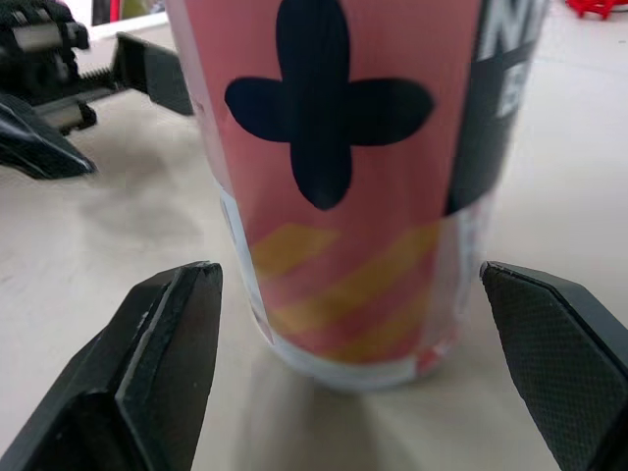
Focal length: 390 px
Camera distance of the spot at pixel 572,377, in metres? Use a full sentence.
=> From the lens, the spot at pixel 572,377 is about 0.067 m away.
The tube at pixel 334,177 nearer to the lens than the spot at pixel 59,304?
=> yes
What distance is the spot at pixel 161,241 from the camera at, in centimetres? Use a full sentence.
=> The range from the camera to the spot at pixel 161,241 is 15.8 cm.
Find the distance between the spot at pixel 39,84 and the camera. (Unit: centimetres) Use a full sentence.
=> From the viewpoint of this photo, the spot at pixel 39,84 is 17.8 cm away.
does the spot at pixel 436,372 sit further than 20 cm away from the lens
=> no
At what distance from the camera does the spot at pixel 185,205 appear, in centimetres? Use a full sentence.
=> From where the picture was taken, the spot at pixel 185,205 is about 17.6 cm away.
